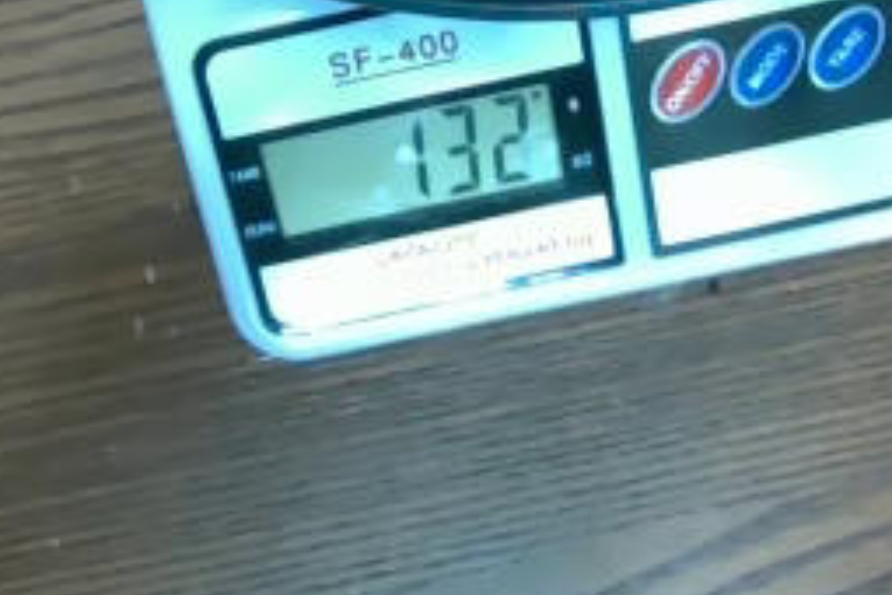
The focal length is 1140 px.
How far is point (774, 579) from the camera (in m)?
0.246
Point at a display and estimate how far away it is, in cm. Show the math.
Position in the image: (466, 148)
Edges: (272, 188), (553, 131)
Size in the image = sqrt((553 - 272)**2 + (188 - 131)**2) = 287 px
True size ~ 5.2 cm
Depth = focal length * true size / size in the image = 1140 * 5.2 / 287 = 20.7 cm
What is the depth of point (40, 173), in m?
0.221
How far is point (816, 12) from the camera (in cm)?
20.0
